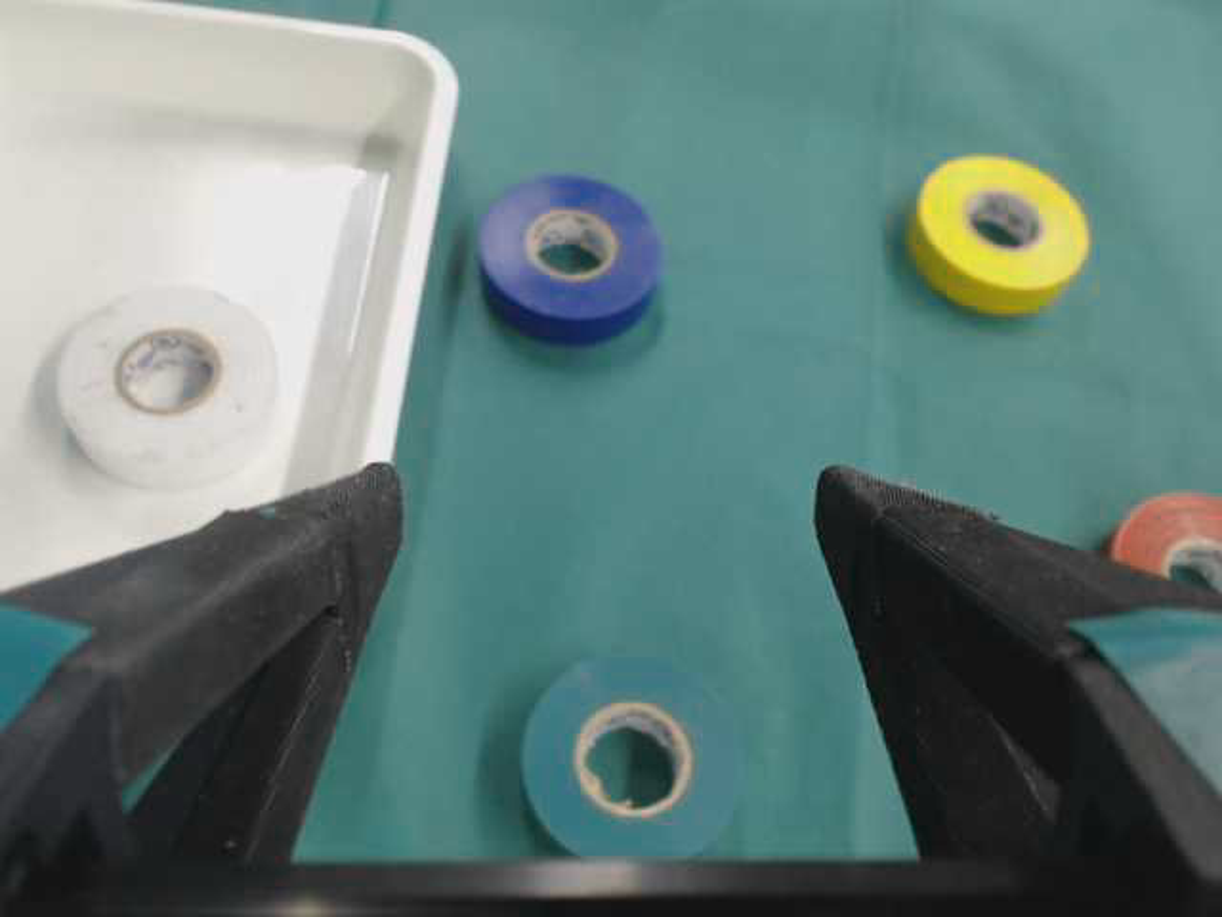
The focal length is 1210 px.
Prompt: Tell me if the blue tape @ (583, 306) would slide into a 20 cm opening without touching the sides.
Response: Yes.

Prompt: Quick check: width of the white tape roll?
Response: Approx. 7.5 cm.

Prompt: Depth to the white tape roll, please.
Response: Approx. 45.0 cm.

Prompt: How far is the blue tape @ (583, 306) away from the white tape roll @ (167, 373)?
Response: Approx. 15.9 cm.

